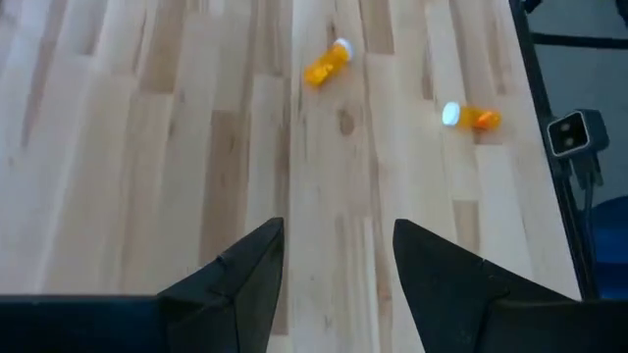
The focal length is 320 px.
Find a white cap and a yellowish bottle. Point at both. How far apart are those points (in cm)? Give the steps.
White cap: pixel (452, 107), depth: about 37.1 cm
Yellowish bottle: pixel (337, 58), depth: about 37.7 cm
Difference across the image: about 14.8 cm
Depth difference = 37.7 - 37.1 = 0.6 cm
Distance = sqrt(difference across the image^2 + depth difference^2) = sqrt(14.8^2 + 0.6^2) = 14.8 cm
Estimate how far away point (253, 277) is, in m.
0.069
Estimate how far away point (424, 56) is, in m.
0.411
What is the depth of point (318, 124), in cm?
36.5
